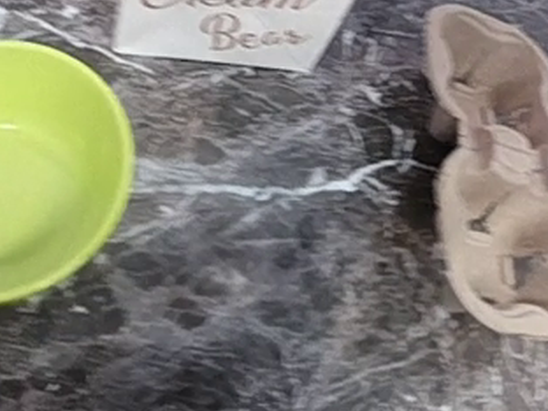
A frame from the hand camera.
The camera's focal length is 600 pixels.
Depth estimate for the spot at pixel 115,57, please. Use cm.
31.2 cm
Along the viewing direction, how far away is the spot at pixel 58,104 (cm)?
25.1 cm
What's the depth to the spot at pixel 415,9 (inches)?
16.2 in
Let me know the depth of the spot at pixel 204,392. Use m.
0.250 m
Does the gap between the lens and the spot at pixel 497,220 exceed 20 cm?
yes
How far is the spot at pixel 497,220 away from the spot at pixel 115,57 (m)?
0.234 m
